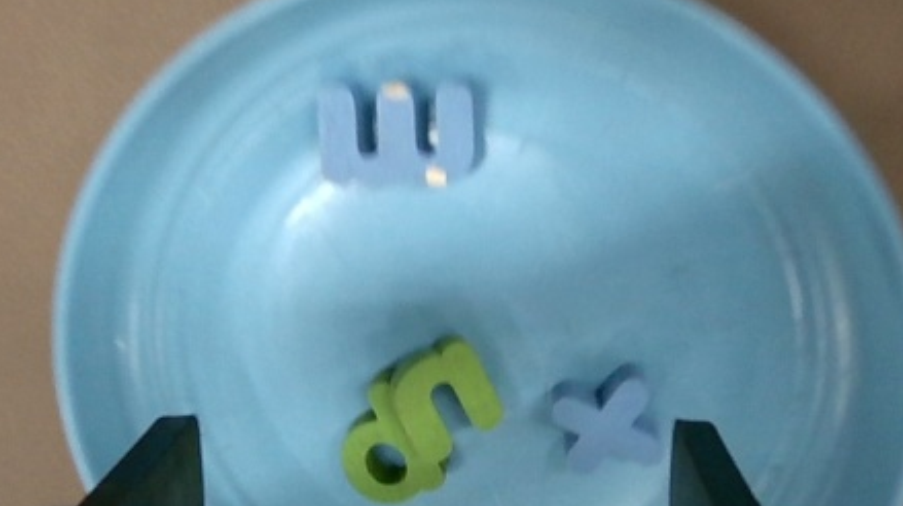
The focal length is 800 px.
> To line the hand up with the blue plate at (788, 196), how far left or right, and how far up or down?
[1] 7.9 cm to the right and 5.3 cm up
[2] 7.9 cm to the left and 5.3 cm down
[3] 7.9 cm to the left and 5.3 cm up
[4] 7.9 cm to the right and 5.3 cm down
[1] 7.9 cm to the right and 5.3 cm up
> What advance is still needed to bring the fingertips level with the blue plate?
[1] 2.1 cm
[2] 1.0 cm
[1] 2.1 cm
